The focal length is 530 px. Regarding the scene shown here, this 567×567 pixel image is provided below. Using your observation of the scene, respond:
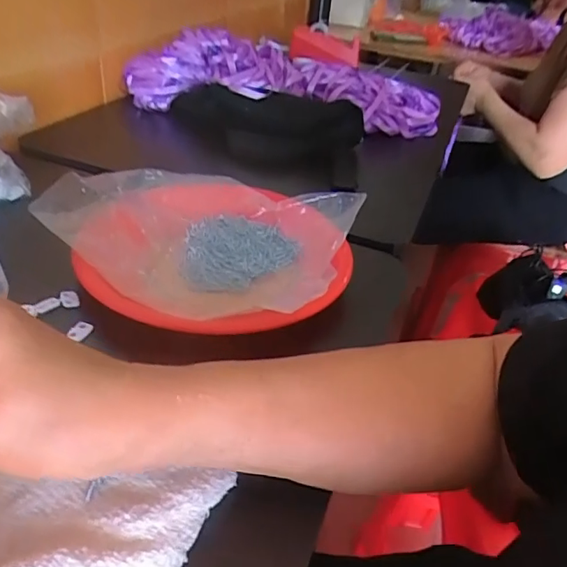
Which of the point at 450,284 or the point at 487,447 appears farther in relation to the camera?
the point at 450,284

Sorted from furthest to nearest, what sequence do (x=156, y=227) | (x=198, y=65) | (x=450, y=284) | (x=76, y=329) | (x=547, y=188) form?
(x=450, y=284) → (x=547, y=188) → (x=198, y=65) → (x=156, y=227) → (x=76, y=329)

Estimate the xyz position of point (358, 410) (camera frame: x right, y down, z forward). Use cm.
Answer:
(3.8, 6.5, 27.3)

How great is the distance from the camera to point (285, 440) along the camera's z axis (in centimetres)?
25.9

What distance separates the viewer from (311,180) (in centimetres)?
68.2

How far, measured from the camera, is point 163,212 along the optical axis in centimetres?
49.3

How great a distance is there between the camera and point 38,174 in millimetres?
613

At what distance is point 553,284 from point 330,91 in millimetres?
508

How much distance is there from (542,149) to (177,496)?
103.6 centimetres

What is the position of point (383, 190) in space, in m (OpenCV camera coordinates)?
(0.127, -0.118, 0.674)

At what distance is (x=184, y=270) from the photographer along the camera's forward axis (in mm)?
455

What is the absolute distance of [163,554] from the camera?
24.2cm

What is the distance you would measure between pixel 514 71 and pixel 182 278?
142.3 centimetres

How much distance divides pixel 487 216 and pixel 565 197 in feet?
0.530

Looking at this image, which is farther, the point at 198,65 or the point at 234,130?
the point at 198,65

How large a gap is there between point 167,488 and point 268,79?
65.1cm

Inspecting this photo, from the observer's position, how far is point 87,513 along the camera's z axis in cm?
25.3

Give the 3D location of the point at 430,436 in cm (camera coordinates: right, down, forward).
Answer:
(7.9, 8.2, 28.5)

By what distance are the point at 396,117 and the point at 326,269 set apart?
1.501 ft

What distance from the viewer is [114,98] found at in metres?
0.803

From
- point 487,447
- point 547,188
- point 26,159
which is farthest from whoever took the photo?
point 547,188

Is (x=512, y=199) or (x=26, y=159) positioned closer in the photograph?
(x=26, y=159)

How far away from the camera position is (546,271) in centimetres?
93.8
